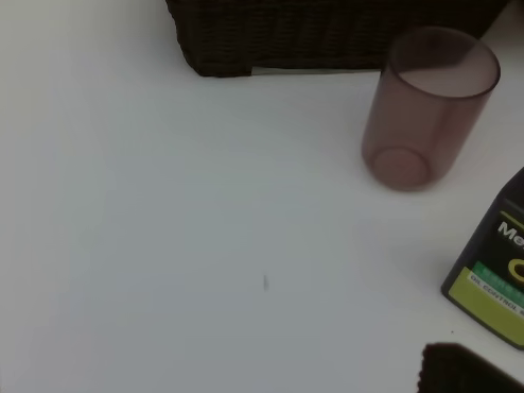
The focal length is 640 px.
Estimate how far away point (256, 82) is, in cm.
56.2
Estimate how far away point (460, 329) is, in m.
0.406
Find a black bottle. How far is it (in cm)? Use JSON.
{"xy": [494, 283], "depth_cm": 37.6}
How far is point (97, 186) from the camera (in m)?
0.485
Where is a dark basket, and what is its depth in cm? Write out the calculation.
Position in the image: (322, 16)
Edge pixels: (171, 14), (499, 14)
Size in the image = 499 - 171 = 328 px
Actual size ~ 25.2 cm
Distance from the camera = focal length * actual size / size in the image = 640 * 25.2 / 328 = 49.2 cm
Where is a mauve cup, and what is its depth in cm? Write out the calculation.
Position in the image: (429, 106)
Edge pixels: (380, 181), (462, 32)
Size in the image = sqrt((462 - 380)**2 + (181 - 32)**2) = 170 px
Actual size ~ 11.5 cm
Distance from the camera = focal length * actual size / size in the image = 640 * 11.5 / 170 = 43.3 cm
